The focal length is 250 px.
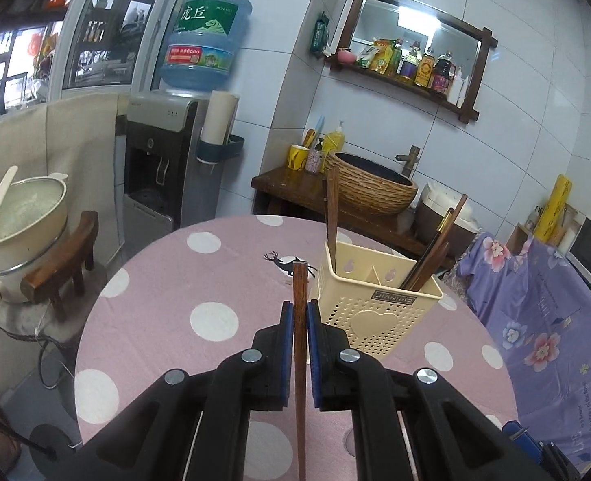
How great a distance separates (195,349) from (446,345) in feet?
1.428

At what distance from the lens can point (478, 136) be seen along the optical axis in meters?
0.898

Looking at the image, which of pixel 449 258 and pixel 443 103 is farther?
pixel 443 103

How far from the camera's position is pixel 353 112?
1074 millimetres

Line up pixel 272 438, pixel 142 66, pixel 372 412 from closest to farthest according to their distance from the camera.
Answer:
pixel 372 412 < pixel 272 438 < pixel 142 66

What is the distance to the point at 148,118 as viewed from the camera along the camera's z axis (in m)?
0.650

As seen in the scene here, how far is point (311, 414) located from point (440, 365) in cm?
25.4

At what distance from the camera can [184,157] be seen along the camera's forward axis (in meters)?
0.708

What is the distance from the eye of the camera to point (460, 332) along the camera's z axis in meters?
0.425

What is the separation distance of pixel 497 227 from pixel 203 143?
4.725ft

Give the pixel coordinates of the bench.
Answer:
[59,264]

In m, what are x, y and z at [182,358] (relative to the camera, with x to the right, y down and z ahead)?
(-0.140, 0.143, 0.259)

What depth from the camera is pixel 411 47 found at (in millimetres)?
785

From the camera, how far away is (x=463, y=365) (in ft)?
1.136

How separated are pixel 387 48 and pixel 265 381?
1.243m

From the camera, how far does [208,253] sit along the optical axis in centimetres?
44.6

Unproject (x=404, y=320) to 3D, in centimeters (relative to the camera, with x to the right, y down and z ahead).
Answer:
(12.6, 9.2, 26.0)

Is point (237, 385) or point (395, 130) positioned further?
point (395, 130)
